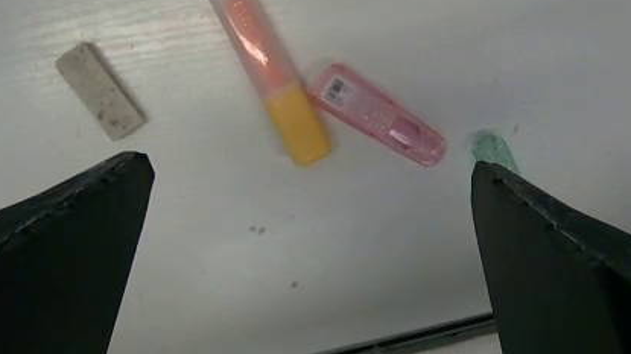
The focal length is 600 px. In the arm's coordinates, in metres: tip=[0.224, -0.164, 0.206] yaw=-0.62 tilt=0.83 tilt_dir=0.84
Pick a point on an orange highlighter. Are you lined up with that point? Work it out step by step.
Orange highlighter: at (275, 79)
Spot straight below the gripper: (284, 116)
Error right in the image ~ -0.005 m
Error up in the image ~ 0.020 m
Image right, in the arm's axes = (cos(yaw), sin(yaw)) = (cos(-0.62), sin(-0.62)) = (0.814, -0.581)
Image up, in the arm's axes = (-sin(yaw), cos(yaw)) = (0.581, 0.814)
Move = error right * image right + error up * image up = -0.005 * (0.814, -0.581) + 0.020 * (0.581, 0.814) = (0.008, 0.019) m
Goal = tip + move = (0.224, -0.164) + (0.008, 0.019) = (0.232, -0.145) m
Distance to move = sqrt(0.008**2 + 0.019**2) = 0.021 m
Lined up (within 0.02 m)? 0.021 >= 0.02, so no
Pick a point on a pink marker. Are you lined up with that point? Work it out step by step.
Pink marker: at (342, 91)
Spot straight below the gripper: (284, 116)
Error right in the image ~ 0.033 m
Error up in the image ~ 0.014 m
Image right, in the arm's axes = (cos(yaw), sin(yaw)) = (cos(-0.62), sin(-0.62)) = (0.814, -0.581)
Image up, in the arm's axes = (-sin(yaw), cos(yaw)) = (0.581, 0.814)
Move = error right * image right + error up * image up = 0.033 * (0.814, -0.581) + 0.014 * (0.581, 0.814) = (0.035, -0.008) m
Goal = tip + move = (0.224, -0.164) + (0.035, -0.008) = (0.259, -0.172) m
Distance to move = sqrt(0.035**2 + (-0.008)**2) = 0.036 m
Lined up (within 0.02 m)? 0.036 >= 0.02, so no
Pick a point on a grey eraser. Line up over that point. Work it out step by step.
Grey eraser: at (79, 67)
Spot straight below the gripper: (284, 116)
Error right in the image ~ -0.110 m
Error up in the image ~ 0.026 m
Image right, in the arm's axes = (cos(yaw), sin(yaw)) = (cos(-0.62), sin(-0.62)) = (0.814, -0.581)
Image up, in the arm's axes = (-sin(yaw), cos(yaw)) = (0.581, 0.814)
Move = error right * image right + error up * image up = -0.110 * (0.814, -0.581) + 0.026 * (0.581, 0.814) = (-0.074, 0.085) m
Goal = tip + move = (0.224, -0.164) + (-0.074, 0.085) = (0.150, -0.079) m
Distance to move = sqrt((-0.074)**2 + 0.085**2) = 0.113 m
Lined up before the move (within 0.02 m)? 0.113 >= 0.02, so no
